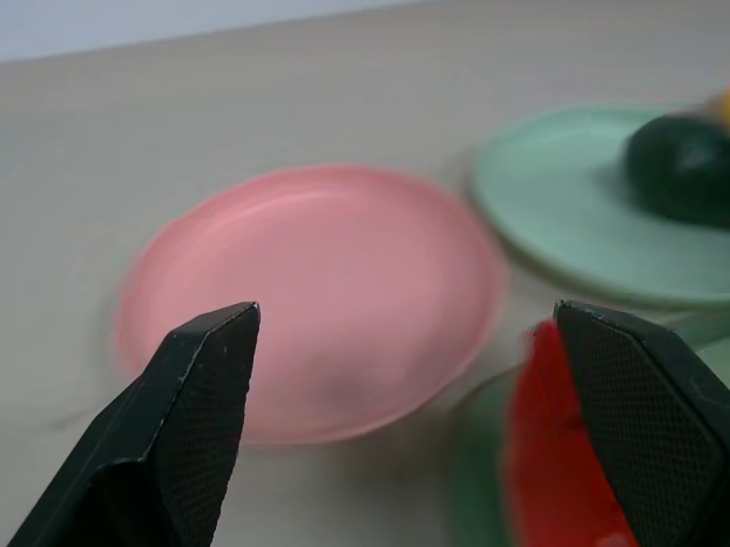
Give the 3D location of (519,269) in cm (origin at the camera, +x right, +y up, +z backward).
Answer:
(8.6, 0.2, -25.9)

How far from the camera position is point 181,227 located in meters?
0.276

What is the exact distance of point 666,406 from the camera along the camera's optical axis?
0.217 ft

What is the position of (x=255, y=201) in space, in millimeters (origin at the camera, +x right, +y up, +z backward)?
(-71, 47, -301)

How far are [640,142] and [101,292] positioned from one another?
0.317 m

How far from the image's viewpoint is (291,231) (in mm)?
285

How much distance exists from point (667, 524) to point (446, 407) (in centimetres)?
13.5

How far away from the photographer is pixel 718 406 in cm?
6.2

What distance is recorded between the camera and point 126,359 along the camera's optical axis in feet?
0.688

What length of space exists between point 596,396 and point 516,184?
247 mm

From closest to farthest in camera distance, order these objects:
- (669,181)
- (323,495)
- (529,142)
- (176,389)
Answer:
(176,389), (323,495), (669,181), (529,142)

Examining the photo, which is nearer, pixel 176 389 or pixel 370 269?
pixel 176 389

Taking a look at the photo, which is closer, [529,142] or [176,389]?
[176,389]

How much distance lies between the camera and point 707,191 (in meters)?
0.240

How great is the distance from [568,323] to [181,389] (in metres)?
0.077

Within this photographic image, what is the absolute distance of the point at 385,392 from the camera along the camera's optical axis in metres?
0.202

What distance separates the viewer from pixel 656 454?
0.068 meters

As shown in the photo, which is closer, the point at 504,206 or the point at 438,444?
the point at 438,444

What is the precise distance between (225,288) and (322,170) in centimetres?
10.5

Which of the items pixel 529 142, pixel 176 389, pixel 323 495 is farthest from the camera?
pixel 529 142

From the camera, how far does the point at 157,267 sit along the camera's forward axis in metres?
0.256

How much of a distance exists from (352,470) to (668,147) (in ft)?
0.761

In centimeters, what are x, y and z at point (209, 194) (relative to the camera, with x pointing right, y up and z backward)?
(-10.9, 5.5, -32.4)
